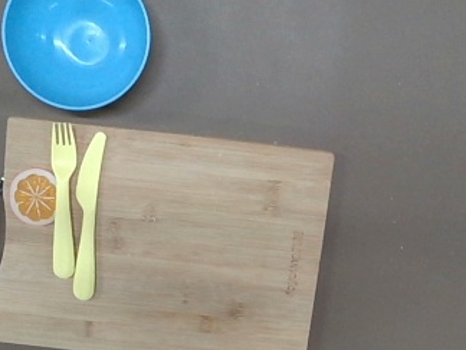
Q: Imagine someone sliding the cutting board at pixel (212,223) over to the orange at pixel (32,192). Right or left, in the image?
A: Left.
Q: Is the orange at pixel (32,192) narrower than a width of 70 millimetres? Answer yes or no.
A: Yes.
